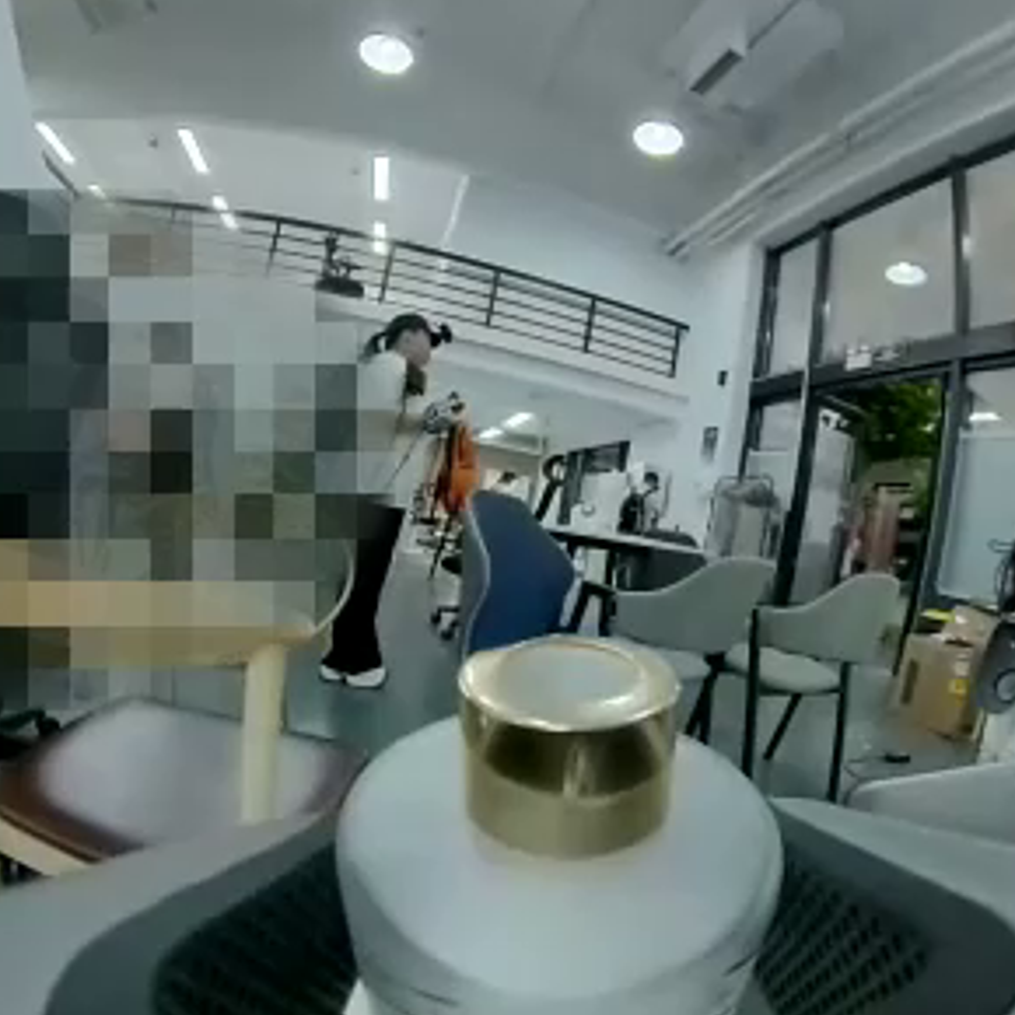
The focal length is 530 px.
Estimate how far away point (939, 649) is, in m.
2.613
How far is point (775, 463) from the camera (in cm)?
541.5
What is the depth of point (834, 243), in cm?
478.8
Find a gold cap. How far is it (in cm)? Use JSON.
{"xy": [572, 733], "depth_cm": 5.7}
